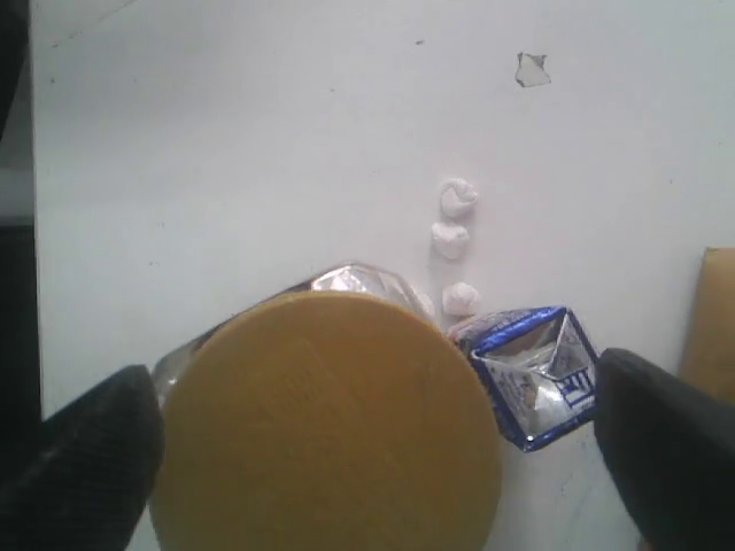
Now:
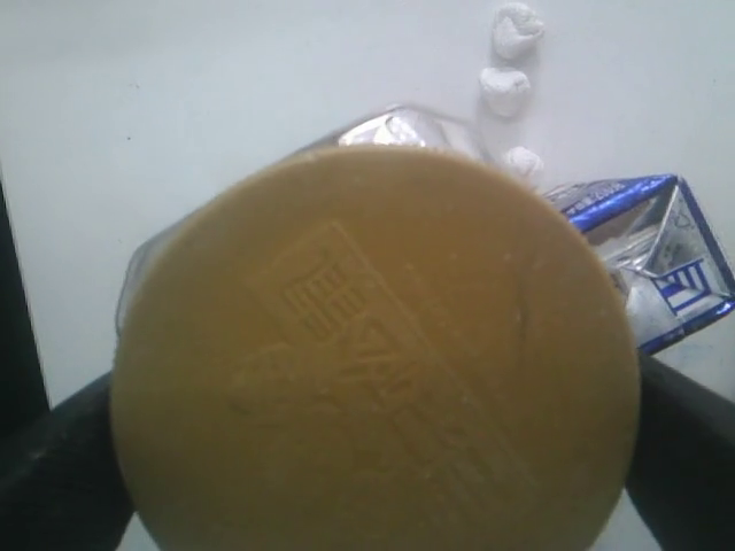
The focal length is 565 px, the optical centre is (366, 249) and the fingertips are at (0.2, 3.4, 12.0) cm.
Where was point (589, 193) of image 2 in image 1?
[508, 317]
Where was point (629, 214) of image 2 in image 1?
[534, 333]
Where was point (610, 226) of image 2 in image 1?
[521, 341]
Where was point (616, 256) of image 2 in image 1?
[527, 363]
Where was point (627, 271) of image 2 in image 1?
[536, 374]
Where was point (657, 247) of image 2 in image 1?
[555, 357]
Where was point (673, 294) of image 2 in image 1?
[569, 392]
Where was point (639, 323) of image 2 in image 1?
[545, 413]
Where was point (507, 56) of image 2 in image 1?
[451, 215]
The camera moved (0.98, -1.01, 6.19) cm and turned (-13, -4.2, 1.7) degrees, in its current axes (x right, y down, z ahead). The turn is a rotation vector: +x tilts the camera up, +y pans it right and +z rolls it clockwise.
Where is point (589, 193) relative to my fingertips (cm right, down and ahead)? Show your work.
In image 1: (508, 317)
Lens distortion: small
With the camera's turn undone = (508, 317) rotated by (13, 4.2, -1.7) degrees = (553, 183)
Shift in x = 553 - 589 = -36 px
Pixels from centre = 553 - 366 = 187 px
Depth = (focal length * move right - pixels from centre * move ahead) / shift = (565 * 0.98 - 187 * 6.19) / (-36) = (553.7 - 1157.53) / (-36) = -603.83 / (-36) = 16.8 cm
Right of the camera = (x - centre x) * depth / focal length = (589 - 366) * 16.8 / 565 = 6.6 cm
Down from the camera = (y - centre y) * depth / focal length = (193 - 249) * 16.8 / 565 = -1.7 cm
Offset = (right, down, depth) - fingertips = (6.6, -1.7, 16.8) - (0.2, 3.4, 12.0) = (6.4, -5.1, 4.8) cm
Between the fingers? no
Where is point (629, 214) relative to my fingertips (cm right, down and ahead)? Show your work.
In image 1: (534, 333)
Lens distortion: small
With the camera's turn undone = (534, 333) rotated by (13, 4.2, -1.7) degrees = (580, 199)
Shift in x = 580 - 629 = -49 px
Pixels from centre = 580 - 366 = 214 px
Depth = (focal length * move right - pixels from centre * move ahead) / shift = (565 * 0.98 - 214 * 6.19) / (-49) = (553.7 - 1324.66) / (-49) = -770.96 / (-49) = 15.7 cm
Right of the camera = (x - centre x) * depth / focal length = (629 - 366) * 15.7 / 565 = 7.3 cm
Down from the camera = (y - centre y) * depth / focal length = (214 - 249) * 15.7 / 565 = -1.0 cm
Offset = (right, down, depth) - fingertips = (7.3, -1.0, 15.7) - (0.2, 3.4, 12.0) = (7.1, -4.4, 3.7) cm
Between the fingers? no
